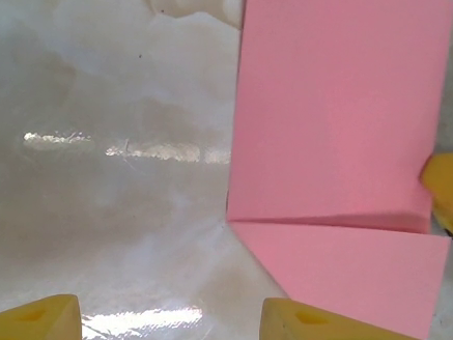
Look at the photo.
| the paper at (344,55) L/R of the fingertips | Right. |
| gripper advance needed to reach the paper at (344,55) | 0.110 m. |
